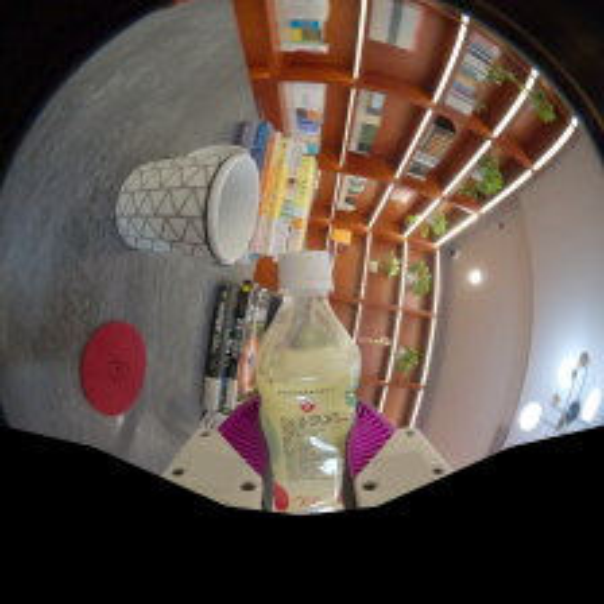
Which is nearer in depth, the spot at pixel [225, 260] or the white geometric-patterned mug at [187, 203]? the white geometric-patterned mug at [187, 203]
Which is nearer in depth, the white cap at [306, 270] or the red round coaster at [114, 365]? the white cap
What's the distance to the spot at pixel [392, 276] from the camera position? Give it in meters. around 2.519 m
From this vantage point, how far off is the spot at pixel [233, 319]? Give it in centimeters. around 37.4 cm
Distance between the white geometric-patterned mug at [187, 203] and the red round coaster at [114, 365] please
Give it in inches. around 5.8 in
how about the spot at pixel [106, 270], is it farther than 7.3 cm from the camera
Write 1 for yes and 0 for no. 1
